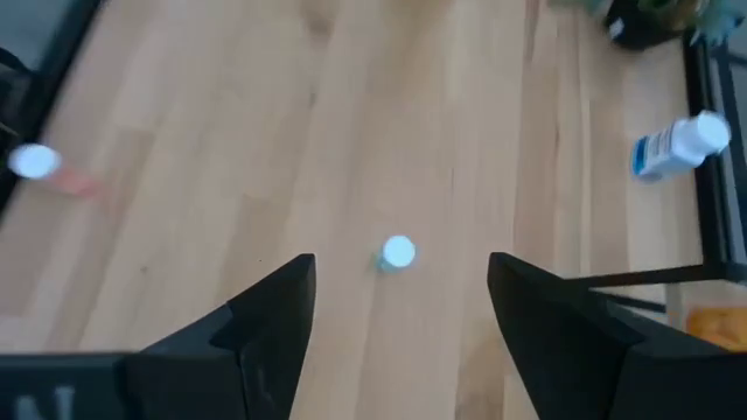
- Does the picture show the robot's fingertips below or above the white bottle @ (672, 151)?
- below
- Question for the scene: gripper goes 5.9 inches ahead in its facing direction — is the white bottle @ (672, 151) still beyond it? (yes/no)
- yes
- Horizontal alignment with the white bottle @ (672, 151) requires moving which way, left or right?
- right
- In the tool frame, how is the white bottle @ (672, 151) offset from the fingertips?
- 12.4 inches to the right / 1.2 inches down / 12.2 inches forward
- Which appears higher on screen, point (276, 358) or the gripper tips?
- the gripper tips
